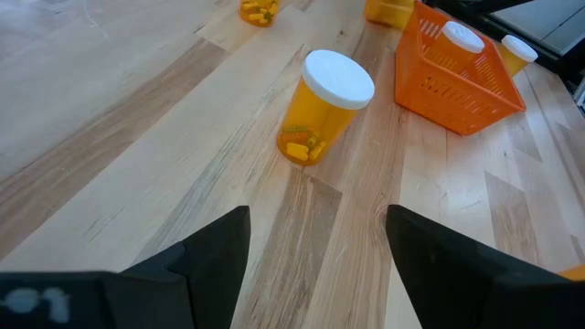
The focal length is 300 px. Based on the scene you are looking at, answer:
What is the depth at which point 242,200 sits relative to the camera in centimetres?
17.9

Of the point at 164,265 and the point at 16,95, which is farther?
the point at 16,95

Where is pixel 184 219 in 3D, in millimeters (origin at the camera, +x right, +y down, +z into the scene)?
(-60, 28, 159)

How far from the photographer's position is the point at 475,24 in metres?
0.593

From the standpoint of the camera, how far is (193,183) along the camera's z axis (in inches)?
6.86

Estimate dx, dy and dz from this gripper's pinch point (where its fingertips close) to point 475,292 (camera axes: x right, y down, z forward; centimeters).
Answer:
(2.7, 0.7, -4.9)

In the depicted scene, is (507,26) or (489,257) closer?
(489,257)

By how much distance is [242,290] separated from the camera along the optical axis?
149 mm

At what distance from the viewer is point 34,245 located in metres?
0.129

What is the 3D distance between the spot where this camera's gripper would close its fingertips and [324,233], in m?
0.079

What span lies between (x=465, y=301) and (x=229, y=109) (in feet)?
0.632

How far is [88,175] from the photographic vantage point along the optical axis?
155mm

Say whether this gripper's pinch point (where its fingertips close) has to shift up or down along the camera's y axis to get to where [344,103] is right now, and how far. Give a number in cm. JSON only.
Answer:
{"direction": "up", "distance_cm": 5.4}

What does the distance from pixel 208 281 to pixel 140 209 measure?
0.345 ft

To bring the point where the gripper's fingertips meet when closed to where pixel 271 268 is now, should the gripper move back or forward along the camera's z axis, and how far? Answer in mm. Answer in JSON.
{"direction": "forward", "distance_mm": 51}

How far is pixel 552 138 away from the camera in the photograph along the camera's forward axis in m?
0.396

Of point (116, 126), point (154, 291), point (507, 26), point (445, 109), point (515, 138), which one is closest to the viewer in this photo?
point (154, 291)

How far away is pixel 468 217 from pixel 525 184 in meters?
0.116

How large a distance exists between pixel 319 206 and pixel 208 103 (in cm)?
11.0

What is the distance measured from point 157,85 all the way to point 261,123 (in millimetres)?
78

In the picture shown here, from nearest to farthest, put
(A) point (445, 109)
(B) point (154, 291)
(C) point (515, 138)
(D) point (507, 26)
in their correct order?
1. (B) point (154, 291)
2. (A) point (445, 109)
3. (C) point (515, 138)
4. (D) point (507, 26)

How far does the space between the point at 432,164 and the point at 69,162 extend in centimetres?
26.9

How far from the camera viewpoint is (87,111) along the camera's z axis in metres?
0.177

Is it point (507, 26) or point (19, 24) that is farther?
point (507, 26)

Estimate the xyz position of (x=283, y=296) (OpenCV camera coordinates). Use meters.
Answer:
(-0.006, 0.067, 0.154)

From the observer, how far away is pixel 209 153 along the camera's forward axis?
19.1 cm

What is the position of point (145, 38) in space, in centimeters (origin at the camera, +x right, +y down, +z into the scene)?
(-11.9, -10.3, 23.4)
